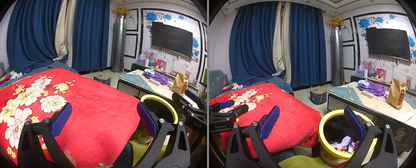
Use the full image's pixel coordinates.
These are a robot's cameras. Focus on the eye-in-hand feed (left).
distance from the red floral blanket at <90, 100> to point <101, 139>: 16.0cm
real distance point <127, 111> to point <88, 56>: 193.9cm
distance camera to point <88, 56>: 197.0cm
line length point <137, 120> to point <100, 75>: 129.9cm
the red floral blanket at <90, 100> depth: 29.0cm
